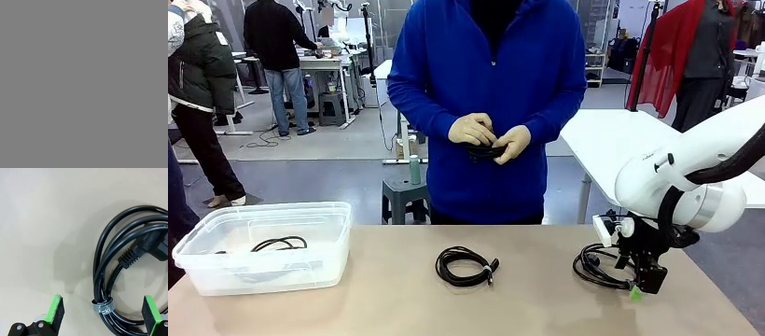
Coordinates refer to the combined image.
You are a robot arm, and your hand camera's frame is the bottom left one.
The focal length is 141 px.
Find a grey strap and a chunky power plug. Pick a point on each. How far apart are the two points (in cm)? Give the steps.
Grey strap: pixel (102, 307), depth: about 14.5 cm
Chunky power plug: pixel (159, 246), depth: about 12.8 cm
Offset across the image: about 8.4 cm
Depth offset = 14.5 - 12.8 = 1.7 cm
Total distance = sqrt(offset across the image^2 + depth offset^2) = sqrt(8.4^2 + 1.7^2) = 8.6 cm
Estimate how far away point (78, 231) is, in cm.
14.8
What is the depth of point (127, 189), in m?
0.140
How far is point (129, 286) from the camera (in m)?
0.166
